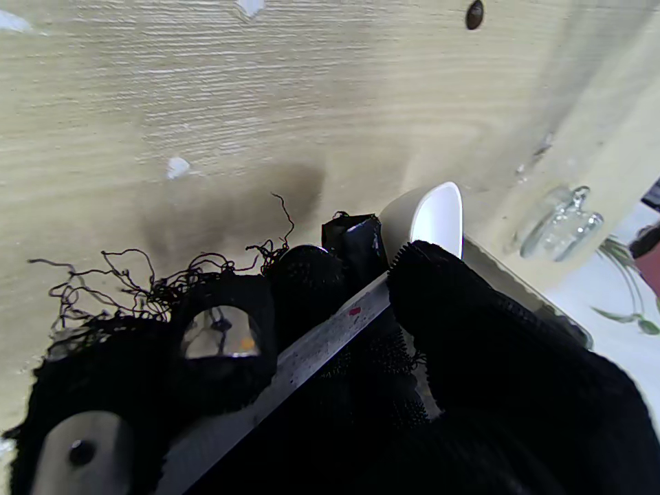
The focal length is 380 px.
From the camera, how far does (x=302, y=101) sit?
14.4 cm

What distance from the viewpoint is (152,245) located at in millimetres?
143

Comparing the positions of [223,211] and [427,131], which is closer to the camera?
[223,211]

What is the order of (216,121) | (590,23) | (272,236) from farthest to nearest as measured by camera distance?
(590,23) > (272,236) > (216,121)

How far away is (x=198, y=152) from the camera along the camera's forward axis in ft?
0.43

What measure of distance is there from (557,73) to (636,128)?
0.890ft

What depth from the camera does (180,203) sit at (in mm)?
139

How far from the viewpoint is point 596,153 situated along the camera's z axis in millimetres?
408

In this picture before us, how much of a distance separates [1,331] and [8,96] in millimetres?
88

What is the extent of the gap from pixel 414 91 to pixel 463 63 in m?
0.03

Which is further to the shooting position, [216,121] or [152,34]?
[216,121]

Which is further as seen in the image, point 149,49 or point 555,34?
point 555,34

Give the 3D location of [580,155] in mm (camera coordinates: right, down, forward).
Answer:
(243, -89, 381)

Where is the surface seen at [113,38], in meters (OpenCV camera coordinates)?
(-0.057, -0.055, 0.094)

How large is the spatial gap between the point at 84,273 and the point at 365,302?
0.11 metres

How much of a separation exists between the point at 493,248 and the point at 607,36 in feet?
0.67

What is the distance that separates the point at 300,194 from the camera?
176mm

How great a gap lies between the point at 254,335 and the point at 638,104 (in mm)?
471

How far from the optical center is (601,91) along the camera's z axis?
30.7 centimetres

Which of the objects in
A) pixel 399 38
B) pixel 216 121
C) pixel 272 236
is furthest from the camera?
pixel 272 236

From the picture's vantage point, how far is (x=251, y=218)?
0.17 m

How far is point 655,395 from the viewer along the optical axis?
66.2 centimetres

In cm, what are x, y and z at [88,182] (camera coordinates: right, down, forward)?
(-7.6, -2.0, 11.3)
